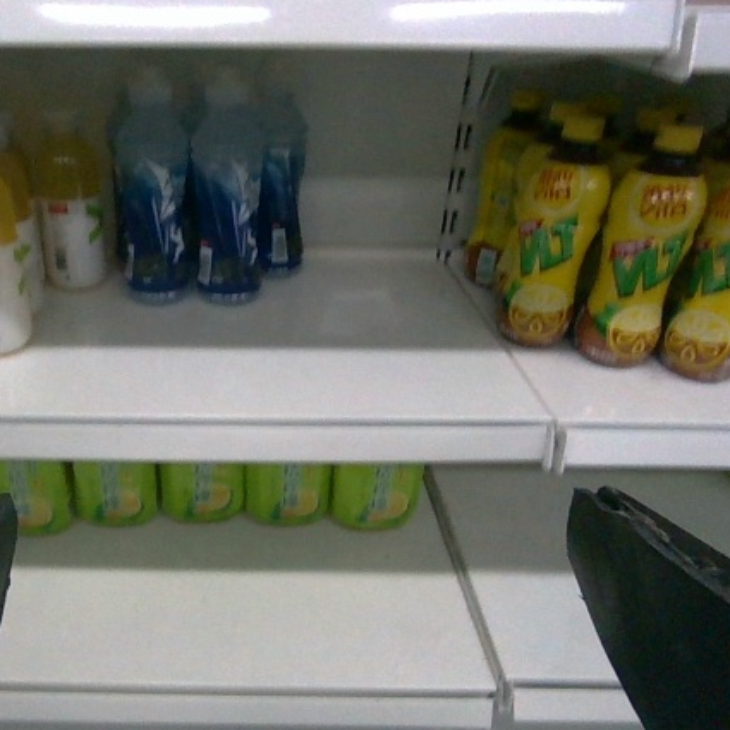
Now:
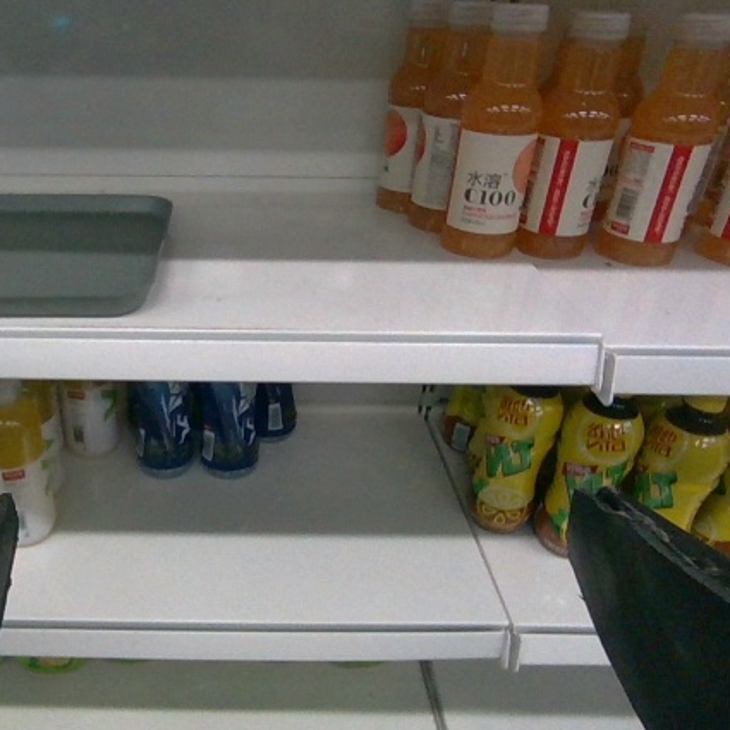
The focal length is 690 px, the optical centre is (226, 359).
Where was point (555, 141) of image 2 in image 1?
out of view
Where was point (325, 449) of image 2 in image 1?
[335, 283]
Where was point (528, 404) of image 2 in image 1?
[571, 173]
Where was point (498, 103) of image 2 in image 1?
out of view
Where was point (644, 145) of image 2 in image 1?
out of view
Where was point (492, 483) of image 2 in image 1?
[526, 284]
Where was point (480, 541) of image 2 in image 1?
[514, 356]
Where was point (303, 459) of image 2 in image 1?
[311, 291]
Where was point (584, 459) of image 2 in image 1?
[637, 232]
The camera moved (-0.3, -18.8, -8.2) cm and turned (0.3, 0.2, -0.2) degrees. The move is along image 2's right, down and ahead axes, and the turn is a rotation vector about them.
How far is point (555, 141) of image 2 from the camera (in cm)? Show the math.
In image 1: out of view, so can't triangulate
Estimated depth ≈ 55.4 cm
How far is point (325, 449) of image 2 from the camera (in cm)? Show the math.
In image 1: (335, 283)
Lens distortion: small
With the camera's turn undone = (335, 283) rotated by (-0.3, -0.2, 0.2) degrees = (333, 287)
Shift in y = 287 - 449 = -162 px
Pixels from centre = 287 - 359 = -72 px
Depth = (focal length * move down - pixels from centre * move ahead) / shift = (690 * (-18.8) - (-72) * (-8.2)) / (-162) = (-12972 - 590.4) / (-162) = -13562.4 / (-162) = 83.7 cm
